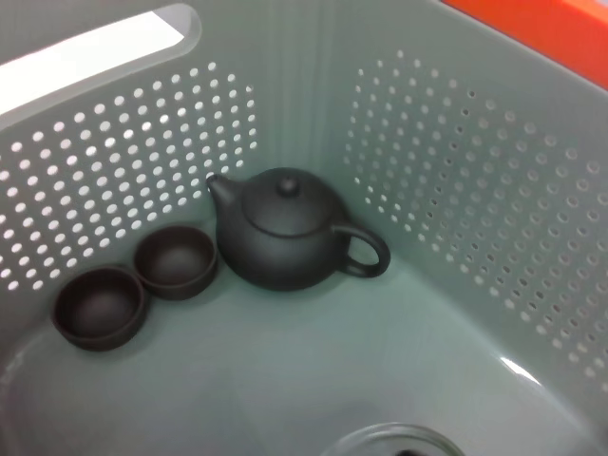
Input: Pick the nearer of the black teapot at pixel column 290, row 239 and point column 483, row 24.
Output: Point column 483, row 24 sits closer.
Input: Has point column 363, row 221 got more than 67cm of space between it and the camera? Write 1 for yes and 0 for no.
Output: 0
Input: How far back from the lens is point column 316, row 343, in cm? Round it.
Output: 33cm, roughly.
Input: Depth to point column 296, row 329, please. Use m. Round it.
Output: Somewhere near 0.34m.
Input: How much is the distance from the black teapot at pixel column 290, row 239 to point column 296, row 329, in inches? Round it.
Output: 2in
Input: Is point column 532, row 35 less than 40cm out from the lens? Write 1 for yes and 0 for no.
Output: 1
